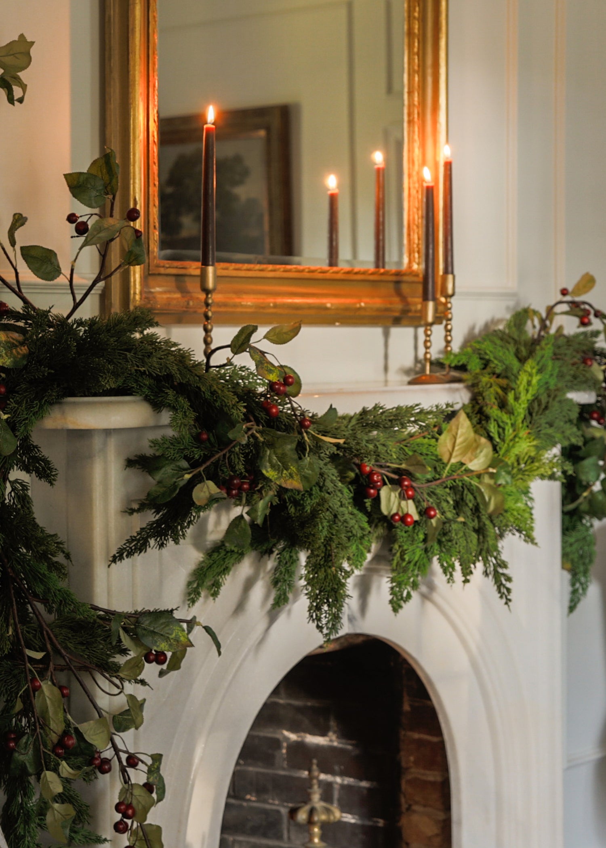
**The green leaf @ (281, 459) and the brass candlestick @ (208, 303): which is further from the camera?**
the brass candlestick

